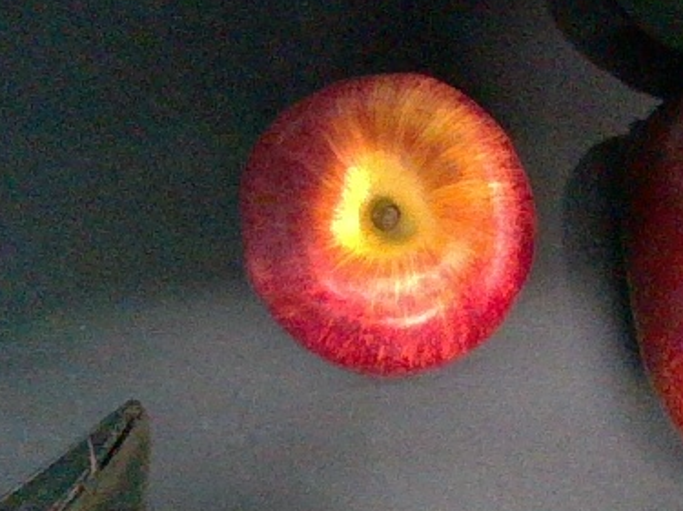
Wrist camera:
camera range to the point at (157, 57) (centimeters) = 24.6
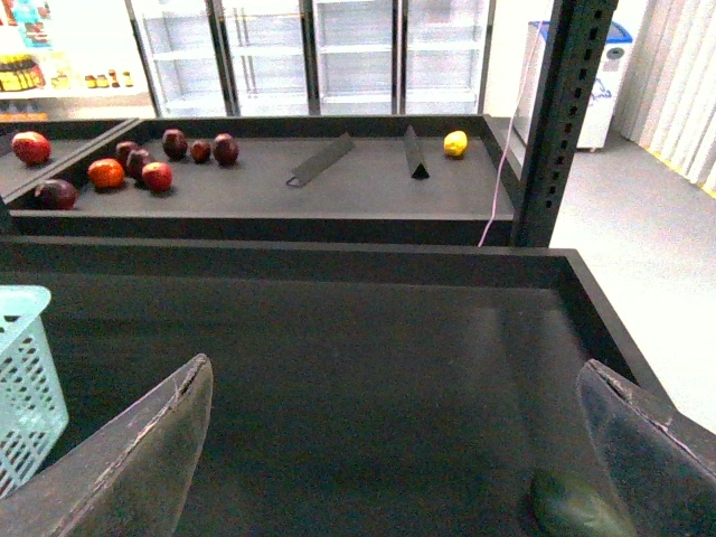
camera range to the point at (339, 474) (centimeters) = 50.3
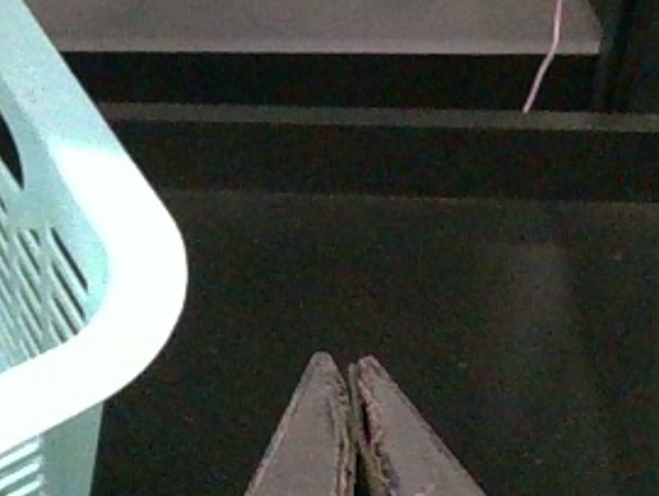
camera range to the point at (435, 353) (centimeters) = 66.7
